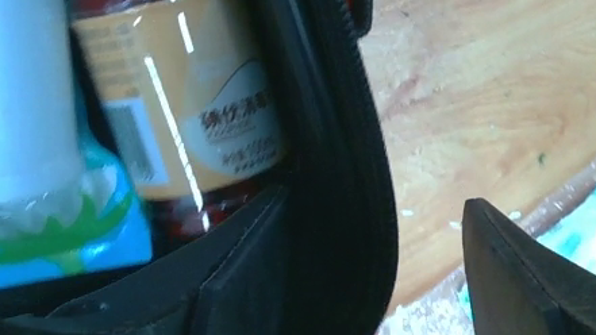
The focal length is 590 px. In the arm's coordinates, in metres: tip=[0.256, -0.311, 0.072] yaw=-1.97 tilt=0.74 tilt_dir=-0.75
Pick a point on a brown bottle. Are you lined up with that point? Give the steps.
Brown bottle: pixel (158, 11)
Spot straight below the gripper: (375, 208)
Error right in the image ≈ -0.049 m
Error up in the image ≈ 0.048 m
Image right, in the arm's axes = (cos(yaw), sin(yaw)) = (cos(-1.97), sin(-1.97)) = (-0.389, -0.921)
Image up, in the arm's axes = (-sin(yaw), cos(yaw)) = (0.921, -0.389)
Move = error right × image right + error up × image up = -0.049 × (-0.389, -0.921) + 0.048 × (0.921, -0.389) = (0.063, 0.026) m
New position = tip + move = (0.256, -0.311) + (0.063, 0.026) = (0.319, -0.285) m
Length of the move = √(0.063² + 0.026²) = 0.068 m
Lined up (within 0.02 m)? 0.068 ≥ 0.02, so no
